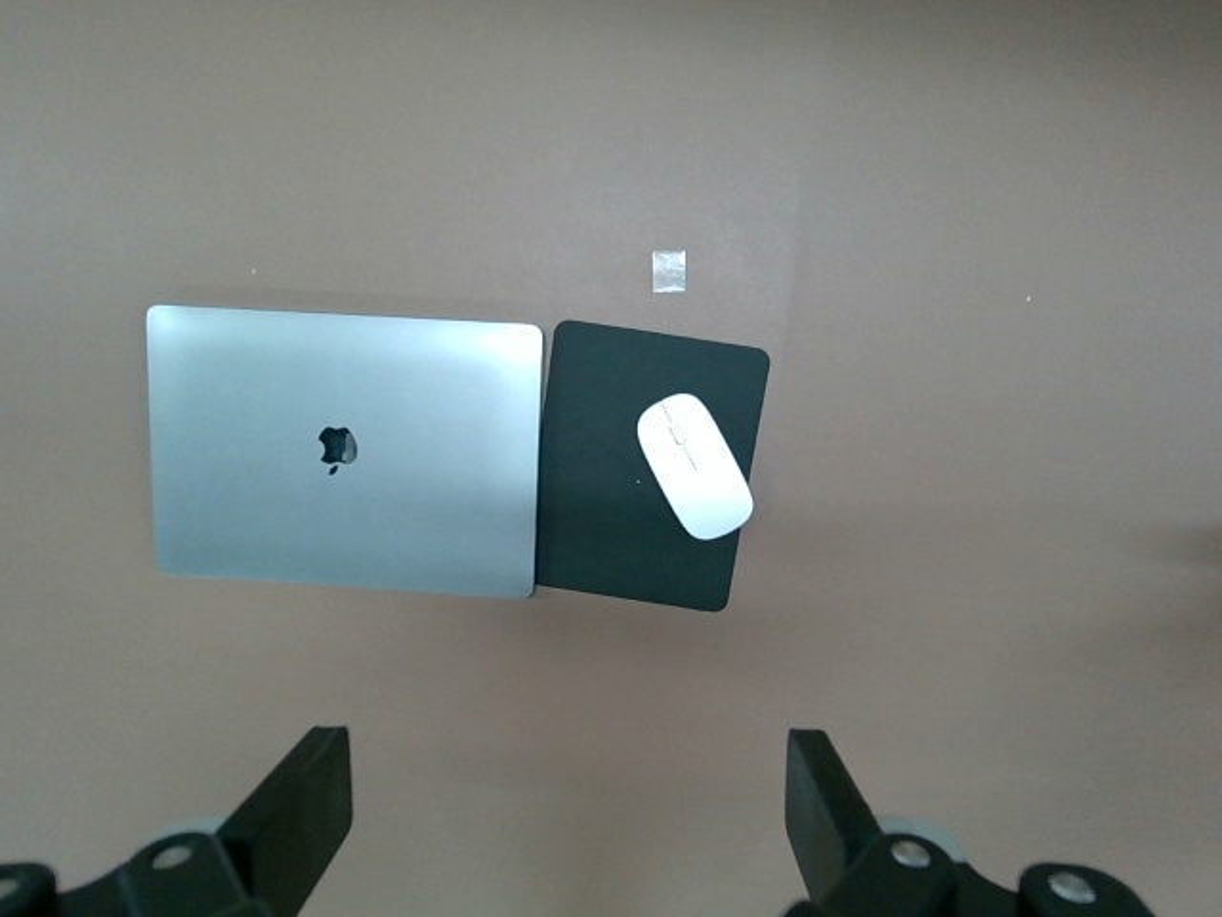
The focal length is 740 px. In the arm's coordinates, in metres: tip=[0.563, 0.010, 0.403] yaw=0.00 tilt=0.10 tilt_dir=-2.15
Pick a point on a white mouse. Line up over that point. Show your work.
White mouse: pixel (690, 457)
Spot straight below the gripper: (631, 457)
Error right in the image ≈ 0.044 m
Error up in the image ≈ 0.003 m
Image right, in the arm's axes = (cos(yaw), sin(yaw)) = (cos(0.00), sin(0.00)) = (1.000, 0.000)
Image up, in the arm's axes = (-sin(yaw), cos(yaw)) = (0.000, 1.000)
Move = error right × image right + error up × image up = 0.044 × (1.000, 0.000) + 0.003 × (0.000, 1.000) = (0.044, 0.003) m
Goal = tip + move = (0.563, 0.010) + (0.044, 0.003) = (0.607, 0.013) m
Distance to move = √(0.044² + 0.003²) = 0.044 m
Lined up before moving (within 0.02 m)? 0.044 ≥ 0.02, so no
